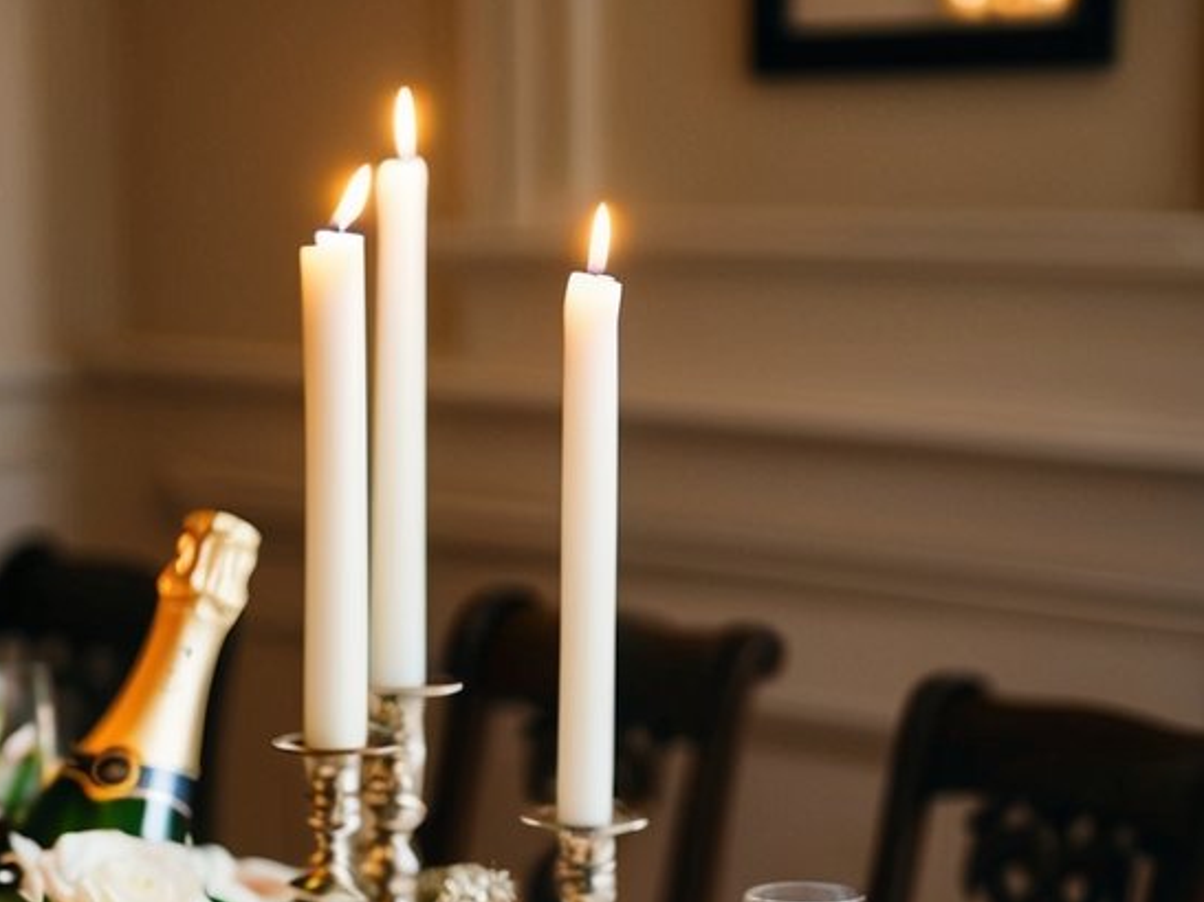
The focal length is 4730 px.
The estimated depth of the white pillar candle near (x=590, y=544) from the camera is 170.9 centimetres.
